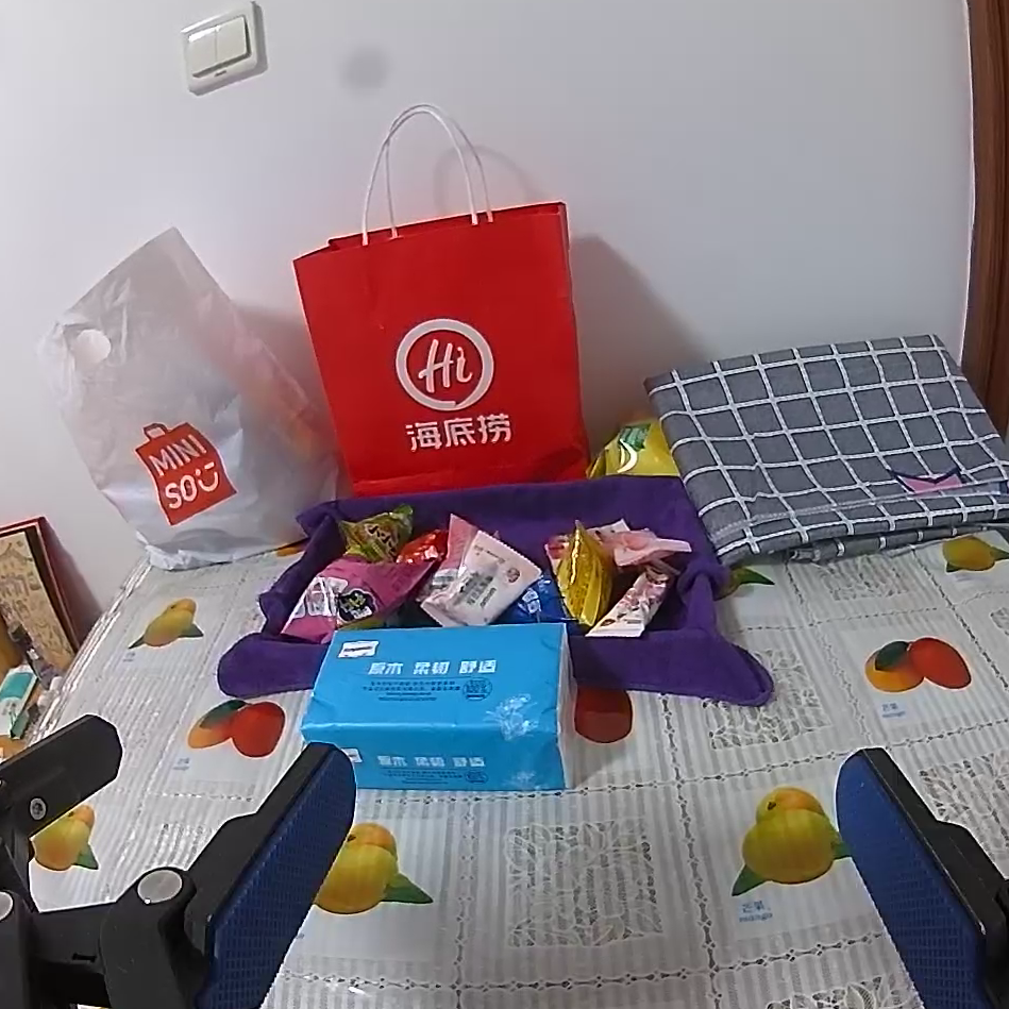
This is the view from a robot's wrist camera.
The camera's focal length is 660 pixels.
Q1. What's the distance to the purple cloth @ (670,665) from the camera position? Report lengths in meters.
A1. The purple cloth @ (670,665) is at a depth of 0.417 m.

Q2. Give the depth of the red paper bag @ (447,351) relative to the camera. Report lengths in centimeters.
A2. The red paper bag @ (447,351) sits 51.7 cm from the camera.

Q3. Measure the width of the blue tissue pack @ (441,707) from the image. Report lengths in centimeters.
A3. From the image, the width of the blue tissue pack @ (441,707) is estimated at 10.1 cm.

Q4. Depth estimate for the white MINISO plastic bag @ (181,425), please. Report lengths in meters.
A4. In camera coordinates, the white MINISO plastic bag @ (181,425) has a depth of 0.490 m.

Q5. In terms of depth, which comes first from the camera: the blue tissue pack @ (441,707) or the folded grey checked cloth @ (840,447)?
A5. Of the blue tissue pack @ (441,707) and the folded grey checked cloth @ (840,447), the shallower in depth is the blue tissue pack.

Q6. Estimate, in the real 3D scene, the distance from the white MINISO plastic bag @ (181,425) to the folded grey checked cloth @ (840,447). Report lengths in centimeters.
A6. The real-world distance between the white MINISO plastic bag @ (181,425) and the folded grey checked cloth @ (840,447) is approximately 61.1 cm.

